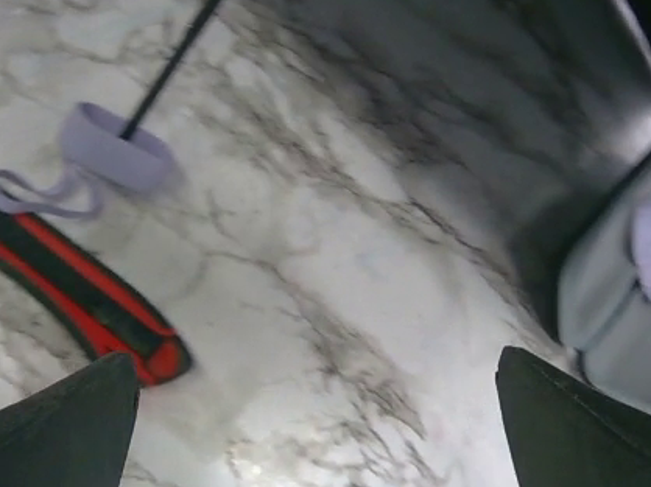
Q: Which is closer: the point at (608, 290), the point at (91, 395)?
A: the point at (91, 395)
Q: Need to know the nearer one: the point at (401, 28) or the point at (109, 67).
A: the point at (109, 67)
Q: Along the viewing direction, how far away is the point at (10, 333)?
A: 29.1 centimetres
Q: Estimate the distance that separates the point at (265, 24) and the point at (10, 333).
A: 24.0 centimetres
Q: What's the distance to the point at (265, 24) from the camera position?
A: 39.9 centimetres
Q: The point at (444, 198) is how far from the camera?
A: 40.2 centimetres
